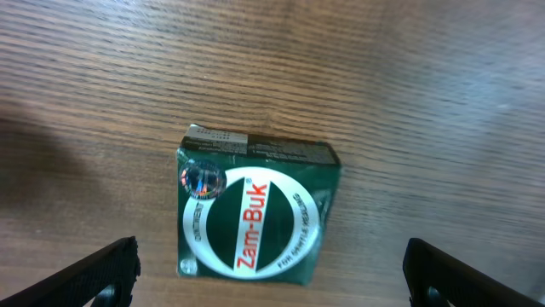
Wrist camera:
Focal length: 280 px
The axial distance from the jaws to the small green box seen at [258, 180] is 19mm.
